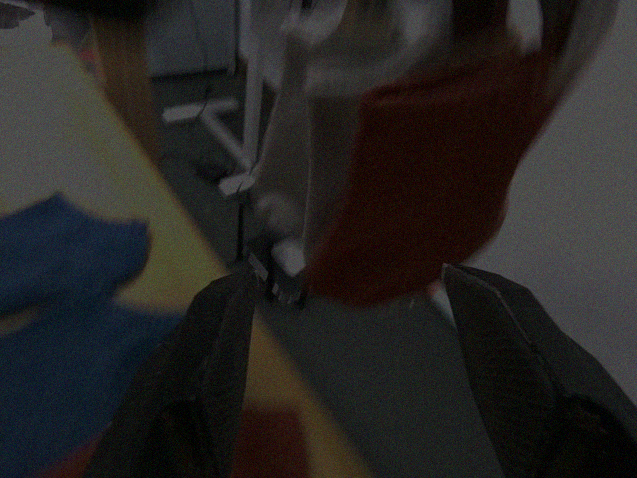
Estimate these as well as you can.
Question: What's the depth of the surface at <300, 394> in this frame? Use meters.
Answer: 0.213

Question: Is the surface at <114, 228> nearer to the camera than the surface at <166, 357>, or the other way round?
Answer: surface at <166, 357>

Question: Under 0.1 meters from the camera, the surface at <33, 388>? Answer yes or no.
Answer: no

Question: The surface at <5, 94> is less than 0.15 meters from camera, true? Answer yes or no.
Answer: no

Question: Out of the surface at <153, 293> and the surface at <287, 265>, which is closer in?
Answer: surface at <153, 293>

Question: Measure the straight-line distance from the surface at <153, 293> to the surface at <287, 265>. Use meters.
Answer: 0.781

